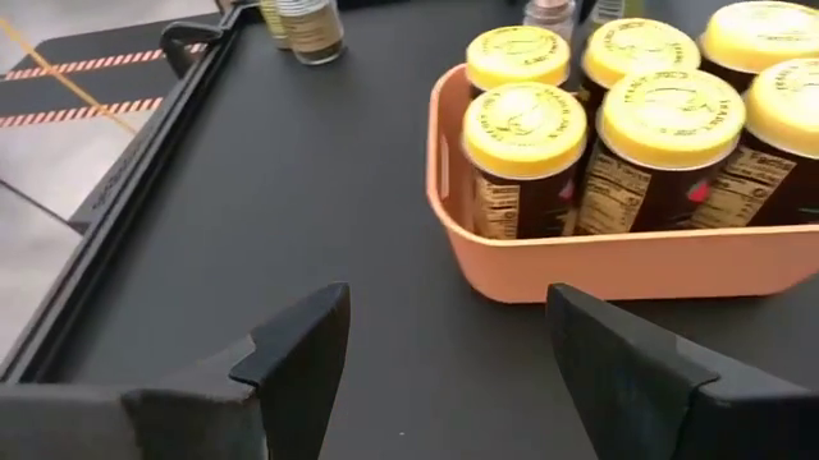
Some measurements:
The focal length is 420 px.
Question: If you cut out the yellow lid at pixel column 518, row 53 and the small jar at pixel column 760, row 33 and pasted them in a row keeping their left-to-right order, which would be leftmost, the small jar at pixel column 760, row 33 or the yellow lid?
Answer: the yellow lid

Question: If this photo were printed on clear film and viewed from the back, would the small jar at pixel column 760, row 33 be on the left or right of the yellow lid?
Answer: left

Question: Trimming the image upward from its lower edge, which of the small jar at pixel column 760, row 33 or the yellow-lidded spice jar at pixel column 525, row 119 is the first to be trimmed off?
Answer: the yellow-lidded spice jar

